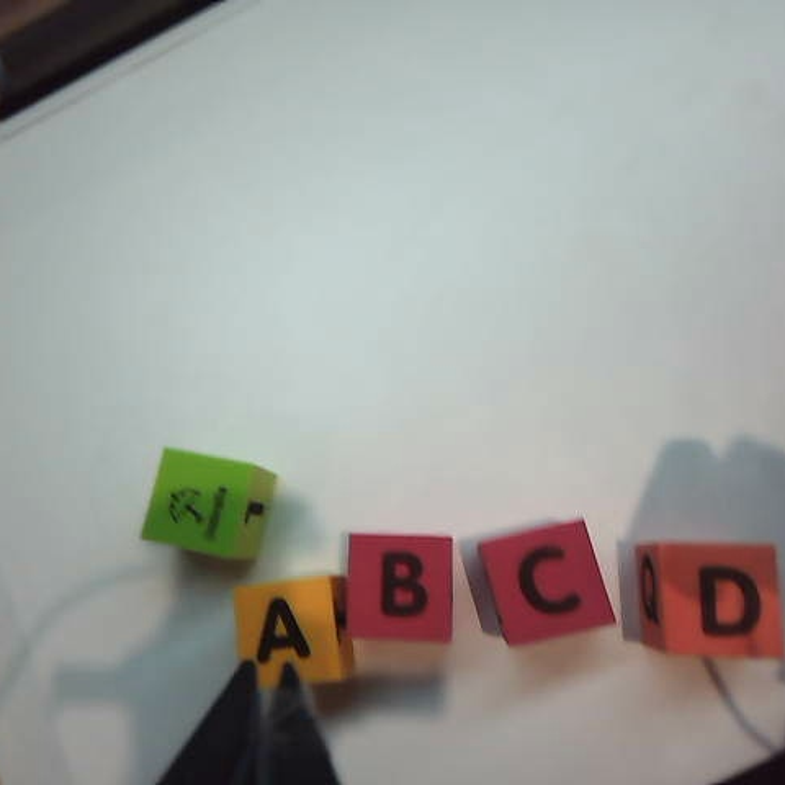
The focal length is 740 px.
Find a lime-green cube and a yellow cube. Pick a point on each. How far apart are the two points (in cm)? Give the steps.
Lime-green cube: at (211, 502), depth ≈ 38.7 cm
Yellow cube: at (287, 620), depth ≈ 36.5 cm
Difference across the image ≈ 6.8 cm
Depth difference = 38.7 - 36.5 = 2.2 cm
Straight-line distance = sqrt(difference across the image^2 + depth difference^2) = sqrt(6.8^2 + 2.2^2) = 7.1 cm
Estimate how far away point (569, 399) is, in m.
0.417
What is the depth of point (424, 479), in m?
0.421
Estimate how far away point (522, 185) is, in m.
0.451
